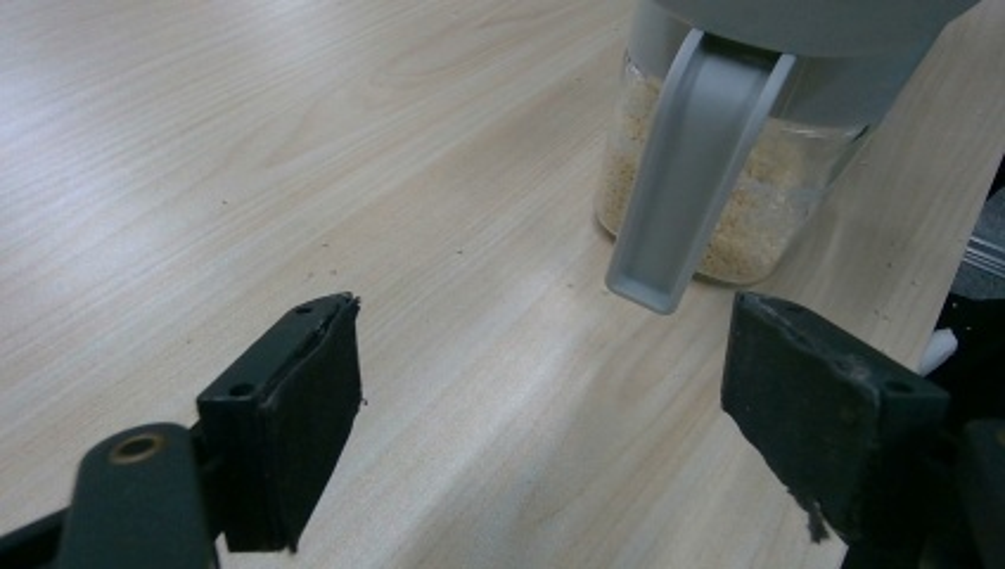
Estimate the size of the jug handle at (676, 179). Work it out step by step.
Real size ≈ 7.0 cm
Edges: (622, 295), (741, 45)
Size in pixels = sqrt((741 - 622)^2 + (295 - 45)^2) = 277 px
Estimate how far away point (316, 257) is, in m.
0.191
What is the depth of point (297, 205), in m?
0.208
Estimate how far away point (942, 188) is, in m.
0.223
